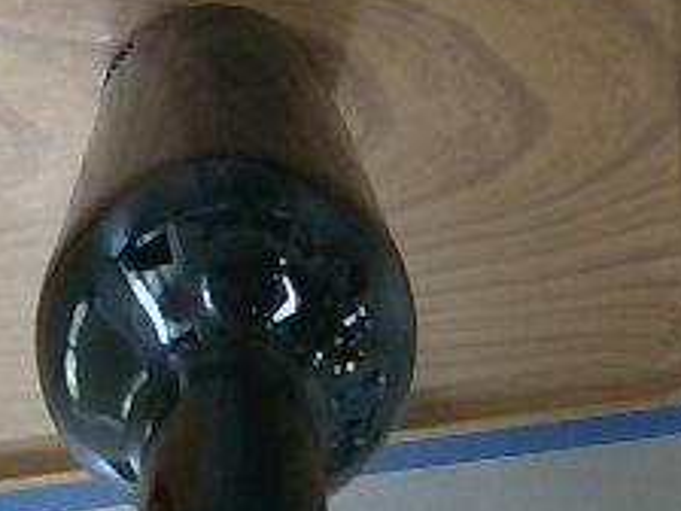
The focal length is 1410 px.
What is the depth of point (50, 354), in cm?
26.1
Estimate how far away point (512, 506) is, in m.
0.464
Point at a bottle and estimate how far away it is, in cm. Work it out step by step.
Location: (223, 308)
Edge pixels: (47, 396), (402, 396)
Size in the image = 402 - 47 = 355 px
Real size ≈ 6.6 cm
Depth = focal length × real size / size in the image = 1410 × 6.6 / 355 = 26.2 cm
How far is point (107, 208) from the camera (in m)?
0.263
